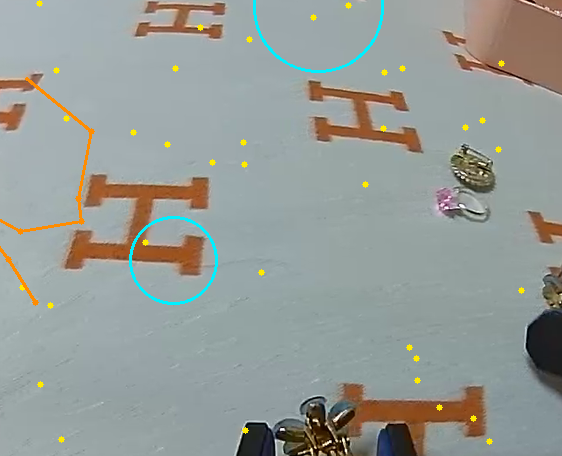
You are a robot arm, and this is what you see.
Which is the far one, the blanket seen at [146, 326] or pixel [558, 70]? pixel [558, 70]
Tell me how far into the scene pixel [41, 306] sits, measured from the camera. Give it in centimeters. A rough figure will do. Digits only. 16
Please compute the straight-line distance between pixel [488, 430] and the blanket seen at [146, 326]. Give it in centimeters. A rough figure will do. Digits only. 11
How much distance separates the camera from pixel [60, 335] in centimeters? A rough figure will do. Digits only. 15
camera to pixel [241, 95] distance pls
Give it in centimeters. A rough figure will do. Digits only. 23
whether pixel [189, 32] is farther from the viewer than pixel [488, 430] yes
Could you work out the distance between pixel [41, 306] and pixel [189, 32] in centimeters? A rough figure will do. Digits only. 17
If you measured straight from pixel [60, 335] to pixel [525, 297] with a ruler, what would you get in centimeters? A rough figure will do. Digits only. 16
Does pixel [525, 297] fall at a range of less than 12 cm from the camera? no
